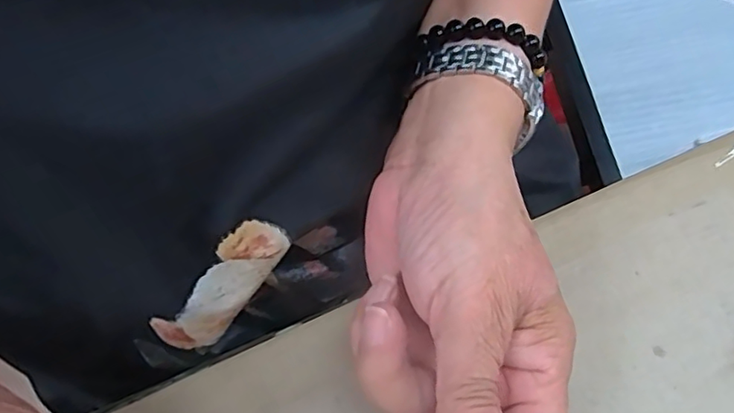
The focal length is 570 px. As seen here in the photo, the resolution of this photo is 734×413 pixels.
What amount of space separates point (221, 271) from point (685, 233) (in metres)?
0.197

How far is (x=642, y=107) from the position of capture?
0.535 metres

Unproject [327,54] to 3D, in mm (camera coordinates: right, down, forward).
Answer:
(-11, -51, 206)

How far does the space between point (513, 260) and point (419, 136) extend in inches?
2.45

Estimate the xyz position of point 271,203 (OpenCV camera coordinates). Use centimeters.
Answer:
(-3.2, 0.0, 21.5)

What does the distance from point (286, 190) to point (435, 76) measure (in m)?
0.074

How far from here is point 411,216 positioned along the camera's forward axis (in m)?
0.196

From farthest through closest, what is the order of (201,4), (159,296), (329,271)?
1. (329,271)
2. (159,296)
3. (201,4)

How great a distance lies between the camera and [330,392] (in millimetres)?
238

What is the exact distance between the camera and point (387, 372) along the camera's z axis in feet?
0.625

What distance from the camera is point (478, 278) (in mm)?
178

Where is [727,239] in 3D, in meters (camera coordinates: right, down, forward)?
(0.164, 0.014, 0.235)

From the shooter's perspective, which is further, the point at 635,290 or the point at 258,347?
the point at 258,347

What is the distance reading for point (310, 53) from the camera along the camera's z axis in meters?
0.203

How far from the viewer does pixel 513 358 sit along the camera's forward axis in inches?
7.34

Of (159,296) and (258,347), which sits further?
(258,347)

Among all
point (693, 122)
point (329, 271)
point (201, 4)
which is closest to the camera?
point (201, 4)

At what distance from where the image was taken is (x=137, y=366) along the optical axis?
26.2cm

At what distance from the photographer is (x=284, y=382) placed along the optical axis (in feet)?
0.807

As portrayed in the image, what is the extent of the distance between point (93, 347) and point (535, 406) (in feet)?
0.583

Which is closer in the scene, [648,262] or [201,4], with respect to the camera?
[201,4]

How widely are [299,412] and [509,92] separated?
155mm

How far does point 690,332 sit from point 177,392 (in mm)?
218
